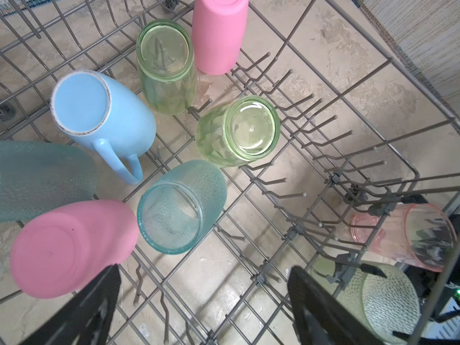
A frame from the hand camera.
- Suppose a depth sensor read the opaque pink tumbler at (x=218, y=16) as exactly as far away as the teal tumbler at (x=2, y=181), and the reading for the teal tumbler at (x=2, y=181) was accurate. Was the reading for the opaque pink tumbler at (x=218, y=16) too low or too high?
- too low
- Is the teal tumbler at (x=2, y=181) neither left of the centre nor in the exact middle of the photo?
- no
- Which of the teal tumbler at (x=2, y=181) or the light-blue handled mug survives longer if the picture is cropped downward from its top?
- the teal tumbler
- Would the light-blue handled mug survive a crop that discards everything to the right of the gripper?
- yes
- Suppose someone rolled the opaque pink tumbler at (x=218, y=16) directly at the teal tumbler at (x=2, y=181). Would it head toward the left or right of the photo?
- left
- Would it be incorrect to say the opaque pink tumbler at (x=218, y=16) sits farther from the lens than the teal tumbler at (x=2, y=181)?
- no
